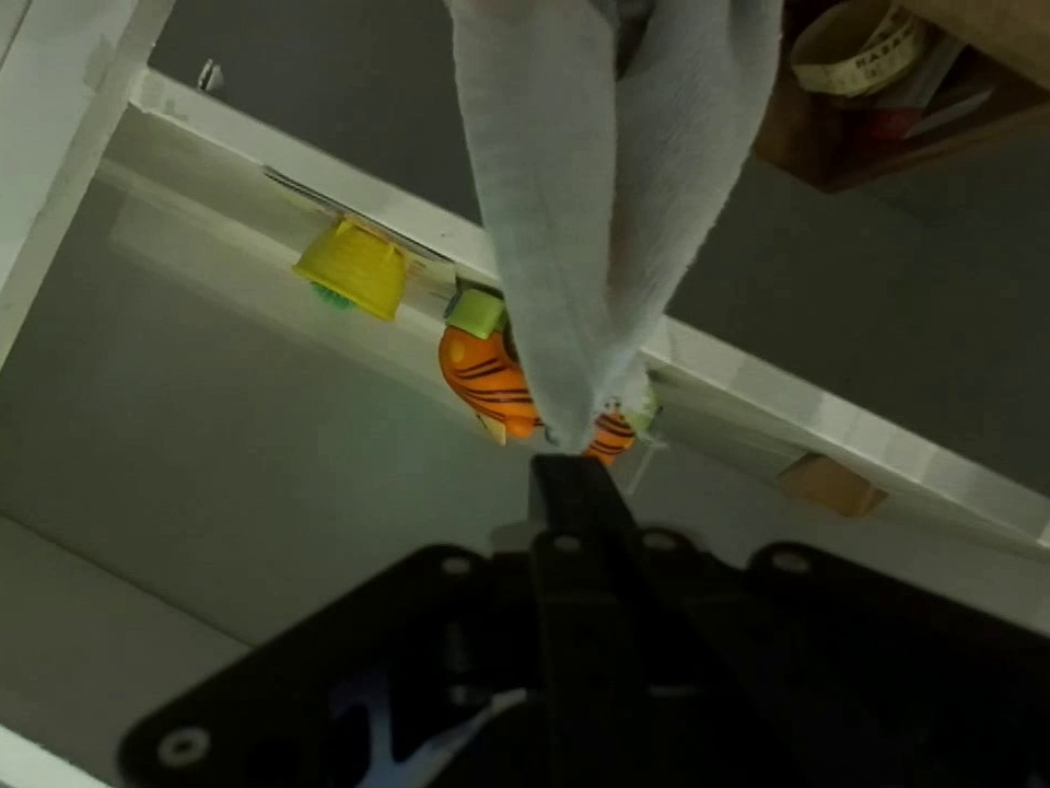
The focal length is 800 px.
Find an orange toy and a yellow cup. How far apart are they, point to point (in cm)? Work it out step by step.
Orange toy: at (478, 366), depth ≈ 39.1 cm
Yellow cup: at (354, 267), depth ≈ 39.0 cm
Gap in the image plane ≈ 7.7 cm
Depth gap = 39.1 - 39.0 = 0.1 cm
Distance = sqrt(gap in the image plane^2 + depth gap^2) = sqrt(7.7^2 + 0.1^2) = 7.7 cm
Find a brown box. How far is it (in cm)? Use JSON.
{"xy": [1026, 50], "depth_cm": 32.8}
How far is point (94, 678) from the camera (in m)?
0.473
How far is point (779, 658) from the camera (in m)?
0.092
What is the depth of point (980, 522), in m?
0.369
